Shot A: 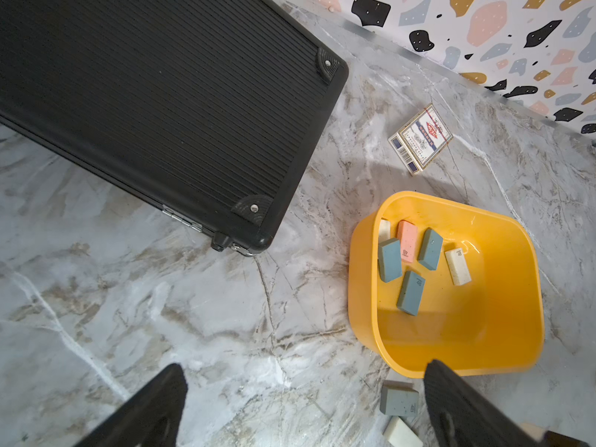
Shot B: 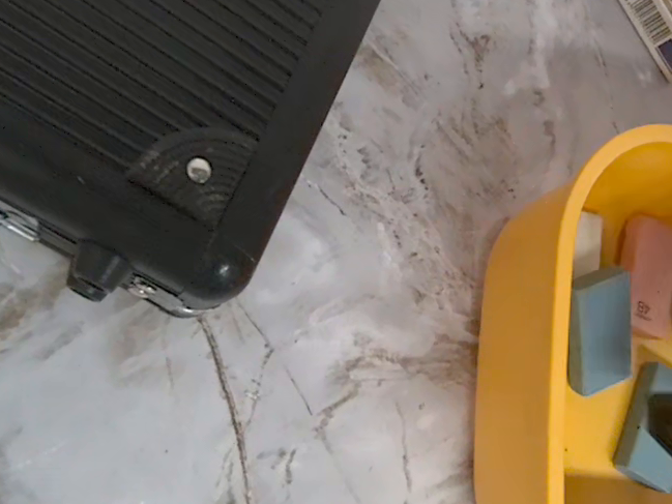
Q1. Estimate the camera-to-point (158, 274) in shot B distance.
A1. The camera is separated from point (158, 274) in shot B by 17.8 centimetres.

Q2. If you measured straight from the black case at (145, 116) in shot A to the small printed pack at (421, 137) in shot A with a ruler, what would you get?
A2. Taking depth into account, the black case at (145, 116) in shot A and the small printed pack at (421, 137) in shot A are 31.6 centimetres apart.

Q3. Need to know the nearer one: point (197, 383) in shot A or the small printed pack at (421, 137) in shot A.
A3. Between the small printed pack at (421, 137) in shot A and point (197, 383) in shot A, the nearer to the camera turns out to be point (197, 383) in shot A.

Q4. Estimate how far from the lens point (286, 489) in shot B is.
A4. The range from the camera to point (286, 489) in shot B is 23.7 centimetres.

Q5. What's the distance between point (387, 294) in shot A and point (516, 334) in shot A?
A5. distance from point (387, 294) in shot A to point (516, 334) in shot A is roughly 16.8 centimetres

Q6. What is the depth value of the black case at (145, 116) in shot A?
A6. The camera is separated from the black case at (145, 116) in shot A by 18.7 centimetres.

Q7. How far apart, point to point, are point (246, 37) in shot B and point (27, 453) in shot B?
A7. The actual distance between point (246, 37) in shot B and point (27, 453) in shot B is close to 13.2 centimetres.

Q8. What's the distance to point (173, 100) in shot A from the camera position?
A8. Along the camera's viewing axis, point (173, 100) in shot A is 19.6 centimetres out.

